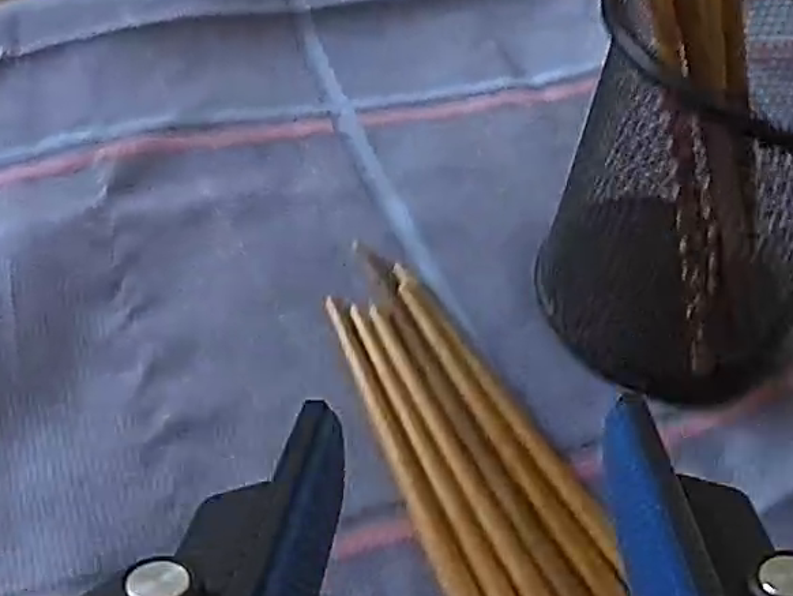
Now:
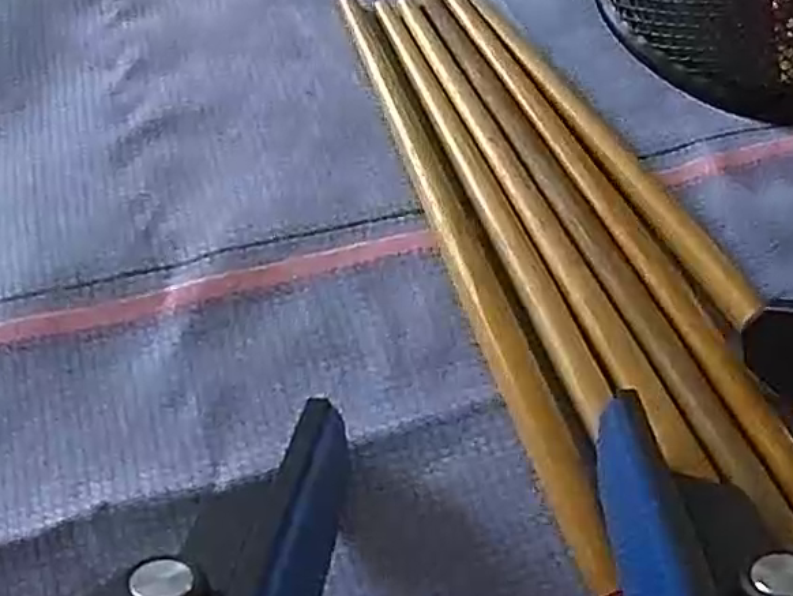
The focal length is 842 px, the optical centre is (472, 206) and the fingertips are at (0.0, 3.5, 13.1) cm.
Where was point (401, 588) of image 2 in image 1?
out of view
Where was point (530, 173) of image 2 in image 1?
[483, 471]
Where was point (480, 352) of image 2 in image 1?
out of view
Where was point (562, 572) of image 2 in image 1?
out of view
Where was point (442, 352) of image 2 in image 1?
out of view
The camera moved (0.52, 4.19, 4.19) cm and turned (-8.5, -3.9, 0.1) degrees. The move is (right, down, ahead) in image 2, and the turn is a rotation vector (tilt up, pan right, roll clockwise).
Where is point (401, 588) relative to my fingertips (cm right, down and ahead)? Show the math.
Same point in image 1: out of view, so can't triangulate
Depth by eye ~ 11.4 cm
Right of the camera ~ -1.1 cm
Down from the camera ~ 5.6 cm
From the fingertips = (right, down, depth) - fingertips = (-1.1, 5.6, 11.4) - (0.0, 3.5, 13.1) = (-1.1, 2.1, -1.7) cm
Between the fingers? maybe
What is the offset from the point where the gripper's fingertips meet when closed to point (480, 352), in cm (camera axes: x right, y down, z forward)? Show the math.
Same point in image 1: out of view, so can't triangulate
Depth by eye ~ 14.2 cm
Right of the camera = (x - centre x) * depth / focal length = (480 - 472) * 14.2 / 842 = 0.1 cm
Down from the camera = (y - centre y) * depth / focal length = (352 - 206) * 14.2 / 842 = 2.5 cm
From the fingertips = (right, down, depth) - fingertips = (0.1, 2.5, 14.2) - (0.0, 3.5, 13.1) = (0.1, -1.0, 1.1) cm
Between the fingers? maybe
